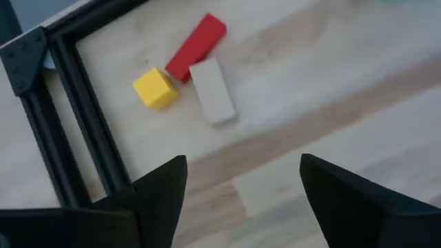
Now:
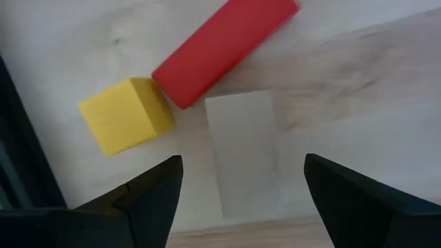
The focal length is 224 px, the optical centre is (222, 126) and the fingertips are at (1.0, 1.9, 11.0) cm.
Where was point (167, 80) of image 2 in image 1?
[172, 69]
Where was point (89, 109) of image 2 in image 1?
[137, 85]
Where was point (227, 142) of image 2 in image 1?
[204, 88]
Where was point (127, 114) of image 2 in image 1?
[156, 84]
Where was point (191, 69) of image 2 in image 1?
[183, 60]
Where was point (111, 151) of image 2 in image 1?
[148, 103]
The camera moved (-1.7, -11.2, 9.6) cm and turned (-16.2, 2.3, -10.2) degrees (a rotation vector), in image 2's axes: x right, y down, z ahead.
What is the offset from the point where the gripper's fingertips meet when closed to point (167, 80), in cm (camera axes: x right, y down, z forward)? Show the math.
Same point in image 1: (172, 69)
Lens distortion: small
Without the rotation = (172, 69) rotated by (16.2, -2.3, 10.2) degrees = (174, -17)
Shift in y = -17 - 80 = -97 px
Pixels from centre = -17 - 126 = -143 px
Depth = (focal length * move down - pixels from centre * move ahead) / shift = (224 * (-11.2) - (-143) * 9.6) / (-97) = (-2508.8 - (-1372.8)) / (-97) = -1136 / (-97) = 11.7 cm
Right of the camera = (x - centre x) * depth / focal length = (167 - 222) * 11.7 / 224 = -2.9 cm
Down from the camera = (y - centre y) * depth / focal length = (80 - 126) * 11.7 / 224 = -2.4 cm
From the fingertips = (right, down, depth) - fingertips = (-2.9, -2.4, 11.7) - (1.0, 1.9, 11.0) = (-3.9, -4.3, 0.7) cm
Between the fingers? no
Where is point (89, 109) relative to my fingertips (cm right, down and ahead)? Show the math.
Same point in image 1: (137, 85)
Lens distortion: small
Without the rotation = (137, 85) rotated by (16.2, -2.3, 10.2) degrees = (132, -5)
Shift in y = -5 - 109 = -114 px
Pixels from centre = -5 - 126 = -131 px
Depth = (focal length * move down - pixels from centre * move ahead) / shift = (224 * (-11.2) - (-131) * 9.6) / (-114) = (-2508.8 - (-1257.6)) / (-114) = -1251.2 / (-114) = 11.0 cm
Right of the camera = (x - centre x) * depth / focal length = (89 - 222) * 11.0 / 224 = -6.5 cm
Down from the camera = (y - centre y) * depth / focal length = (109 - 126) * 11.0 / 224 = -0.8 cm
From the fingertips = (right, down, depth) - fingertips = (-6.5, -0.8, 11.0) - (1.0, 1.9, 11.0) = (-7.5, -2.7, 0.0) cm
Between the fingers? no
